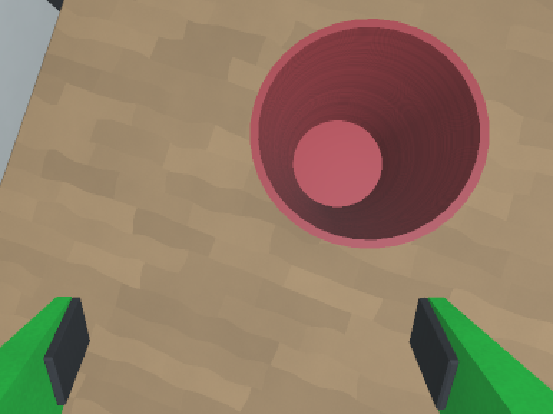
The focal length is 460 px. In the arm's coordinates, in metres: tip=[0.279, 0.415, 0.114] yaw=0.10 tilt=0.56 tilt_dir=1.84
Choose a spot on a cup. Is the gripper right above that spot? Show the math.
Cup: pixel (370, 133)
Spot straight below the gripper: (274, 256)
Offset right in the image: about 0.055 m
Offset up in the image: about 0.071 m
Image right, in the arm's axes = (cos(yaw), sin(yaw)) = (cos(0.10), sin(0.10)) = (0.995, 0.100)
Image up, in the arm's axes = (-sin(yaw), cos(yaw)) = (-0.100, 0.995)
Move = offset right * image right + offset up * image up = 0.055 * (0.995, 0.100) + 0.071 * (-0.100, 0.995) = (0.048, 0.076) m
Goal = tip + move = (0.279, 0.415) + (0.048, 0.076) = (0.327, 0.491) m
Length of the move = sqrt(0.048^2 + 0.076^2) = 0.090 m
Lined up (within 0.02 m)? 0.090 >= 0.02, so no
